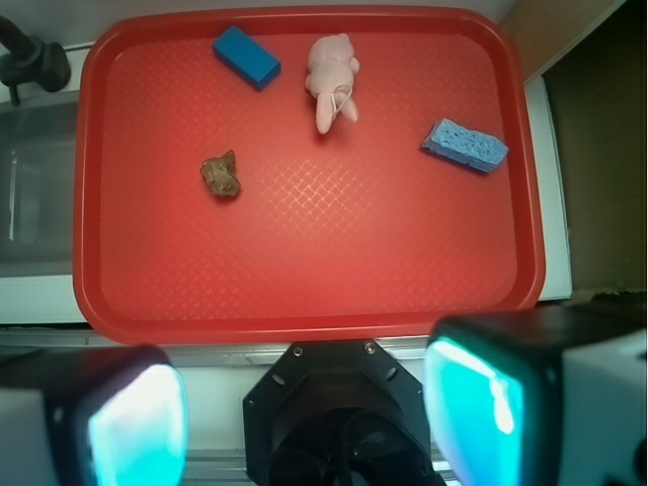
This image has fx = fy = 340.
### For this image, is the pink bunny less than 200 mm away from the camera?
Nope.

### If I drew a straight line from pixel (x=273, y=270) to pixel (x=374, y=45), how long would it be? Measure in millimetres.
242

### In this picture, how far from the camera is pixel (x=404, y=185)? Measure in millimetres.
313

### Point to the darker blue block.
(x=245, y=57)

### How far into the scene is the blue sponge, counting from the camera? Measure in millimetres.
294

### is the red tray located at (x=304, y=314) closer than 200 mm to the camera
Nope.

